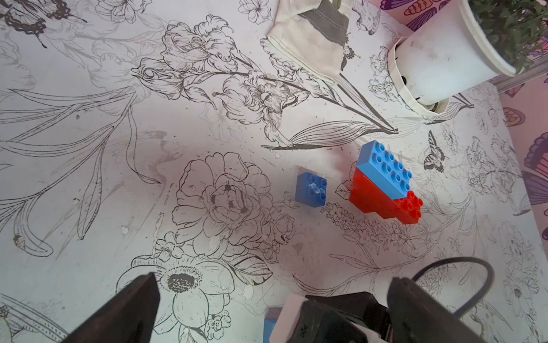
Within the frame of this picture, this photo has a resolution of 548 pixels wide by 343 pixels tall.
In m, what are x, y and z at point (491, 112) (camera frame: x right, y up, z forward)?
(0.584, 0.149, 0.644)

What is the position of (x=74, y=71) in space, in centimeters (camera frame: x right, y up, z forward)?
(-18.7, 8.9, 22.6)

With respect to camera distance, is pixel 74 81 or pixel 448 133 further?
pixel 448 133

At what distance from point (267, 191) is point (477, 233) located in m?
0.437

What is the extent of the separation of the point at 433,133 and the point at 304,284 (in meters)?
0.398

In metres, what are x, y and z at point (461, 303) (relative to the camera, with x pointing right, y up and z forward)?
(0.294, -0.192, 0.397)

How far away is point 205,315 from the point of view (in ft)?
0.759

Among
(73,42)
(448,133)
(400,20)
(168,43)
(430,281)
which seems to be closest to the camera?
(73,42)

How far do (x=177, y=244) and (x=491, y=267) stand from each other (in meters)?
0.546

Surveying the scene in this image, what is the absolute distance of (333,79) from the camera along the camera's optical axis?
37.3cm

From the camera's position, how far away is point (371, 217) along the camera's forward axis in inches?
13.93

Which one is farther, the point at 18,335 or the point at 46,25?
the point at 46,25

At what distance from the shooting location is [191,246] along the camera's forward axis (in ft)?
0.784

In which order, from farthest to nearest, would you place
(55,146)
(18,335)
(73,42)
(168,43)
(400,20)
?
(400,20)
(168,43)
(73,42)
(55,146)
(18,335)

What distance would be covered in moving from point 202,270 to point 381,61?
0.461 meters

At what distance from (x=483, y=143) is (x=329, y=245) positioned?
522 millimetres

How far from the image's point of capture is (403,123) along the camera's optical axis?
1.469 ft

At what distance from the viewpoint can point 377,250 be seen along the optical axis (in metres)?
0.344

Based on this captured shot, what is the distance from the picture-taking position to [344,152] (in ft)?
1.183

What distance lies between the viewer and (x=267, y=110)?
1.036 ft

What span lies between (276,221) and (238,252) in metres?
0.054

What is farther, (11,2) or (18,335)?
(11,2)

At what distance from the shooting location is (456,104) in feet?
1.861
